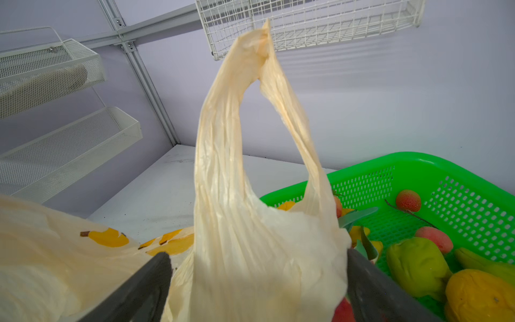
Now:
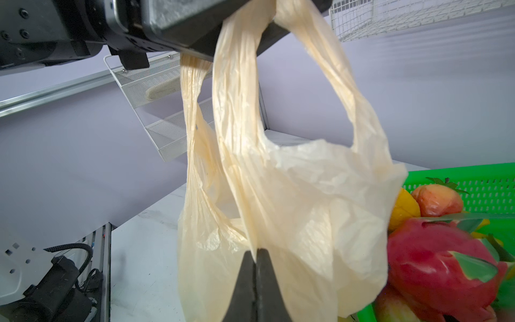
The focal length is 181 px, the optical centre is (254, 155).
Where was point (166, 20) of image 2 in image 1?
moved
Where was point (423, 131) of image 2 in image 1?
[312, 136]
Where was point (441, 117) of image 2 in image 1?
[323, 123]
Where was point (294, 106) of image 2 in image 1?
hidden
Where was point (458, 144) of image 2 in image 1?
[336, 144]
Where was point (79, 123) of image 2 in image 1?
out of view
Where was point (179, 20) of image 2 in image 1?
moved
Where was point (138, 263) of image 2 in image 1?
out of view
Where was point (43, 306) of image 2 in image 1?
out of view
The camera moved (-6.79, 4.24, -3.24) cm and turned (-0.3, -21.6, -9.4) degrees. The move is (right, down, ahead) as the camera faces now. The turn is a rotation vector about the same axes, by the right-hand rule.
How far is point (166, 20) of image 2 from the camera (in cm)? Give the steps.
Same point in image 1: it moved, so can't triangulate
Depth by eye: about 8.4 cm
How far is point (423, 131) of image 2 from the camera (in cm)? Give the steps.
Same point in image 1: (312, 136)
Lens distortion: small
Without the rotation = (312, 136) rotated by (0.3, 21.6, 9.4) degrees = (406, 149)
Disparity in y = 149 - 131 = 18 px
Pixels from centre = 149 - 155 = -6 px
Depth = (focal length * move down - pixels from centre * move ahead) / disparity = (181 * 4.24 - (-6) * (-3.24)) / 18 = (767.44 - 19.44) / 18 = 748 / 18 = 41.6 cm
